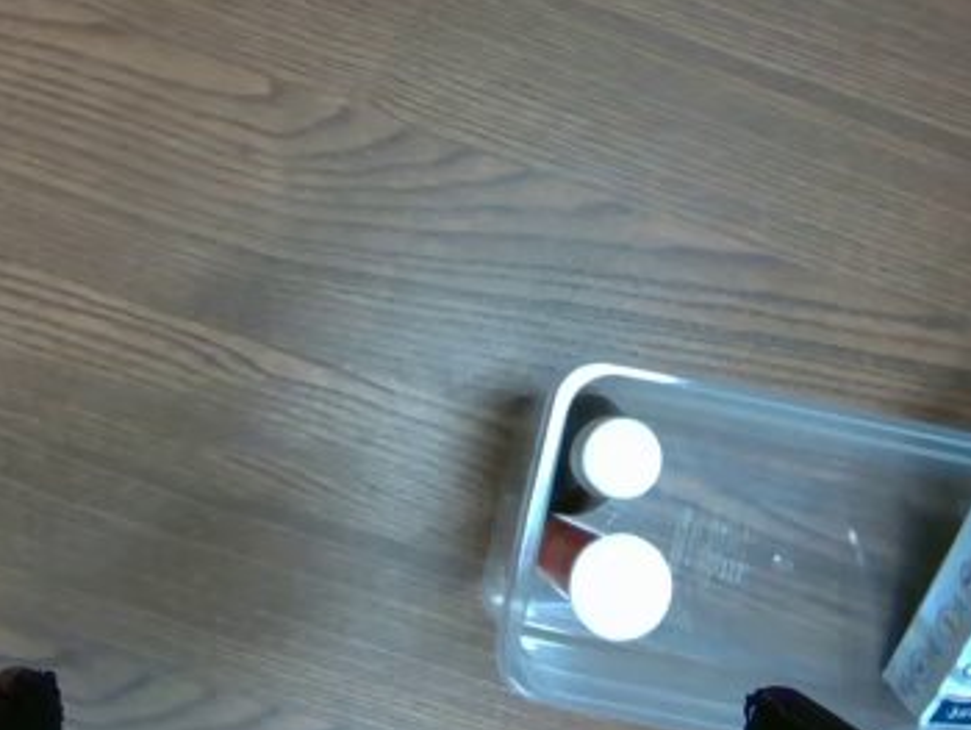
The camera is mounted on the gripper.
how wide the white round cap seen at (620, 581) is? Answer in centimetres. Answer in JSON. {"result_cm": 3.4}
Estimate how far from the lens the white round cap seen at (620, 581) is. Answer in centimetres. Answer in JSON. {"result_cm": 29.7}
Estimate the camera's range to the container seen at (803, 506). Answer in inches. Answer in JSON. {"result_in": 17.8}
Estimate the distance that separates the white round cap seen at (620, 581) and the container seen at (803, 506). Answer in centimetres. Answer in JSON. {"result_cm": 20.4}
